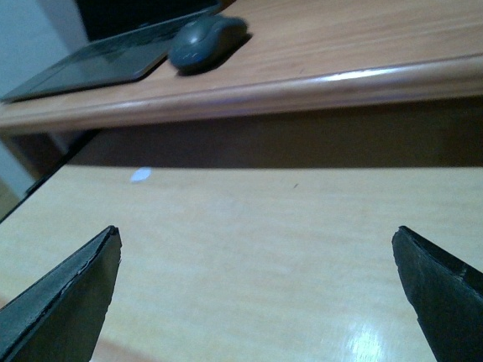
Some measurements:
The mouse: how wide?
Roughly 0.046 metres.
